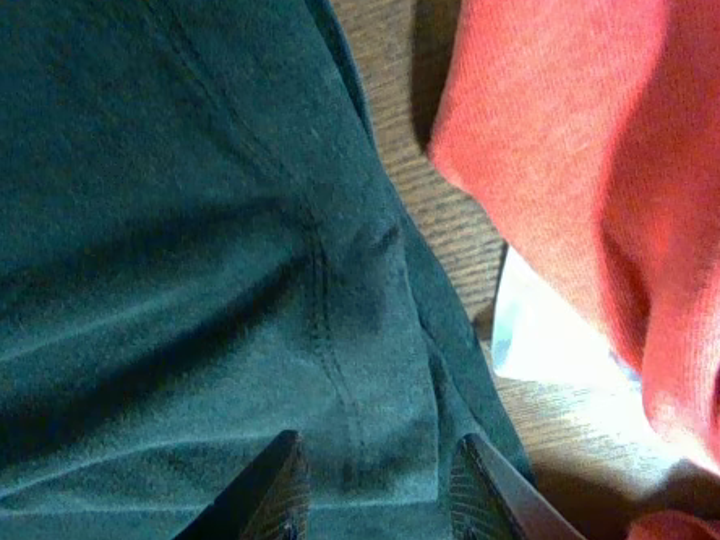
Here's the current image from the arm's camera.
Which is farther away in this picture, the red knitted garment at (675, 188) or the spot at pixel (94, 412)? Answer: The spot at pixel (94, 412).
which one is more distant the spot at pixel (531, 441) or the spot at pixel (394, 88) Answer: The spot at pixel (531, 441).
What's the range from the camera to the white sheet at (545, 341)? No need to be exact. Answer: 13 cm.
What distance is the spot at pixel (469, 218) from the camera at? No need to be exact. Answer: 12 cm.
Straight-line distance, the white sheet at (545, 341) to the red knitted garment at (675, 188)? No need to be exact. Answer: 5 cm.
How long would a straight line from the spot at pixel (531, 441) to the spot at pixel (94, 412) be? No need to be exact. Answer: 12 cm.
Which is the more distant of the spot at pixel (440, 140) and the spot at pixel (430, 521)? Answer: The spot at pixel (430, 521).
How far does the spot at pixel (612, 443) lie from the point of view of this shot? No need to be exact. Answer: 15 cm.
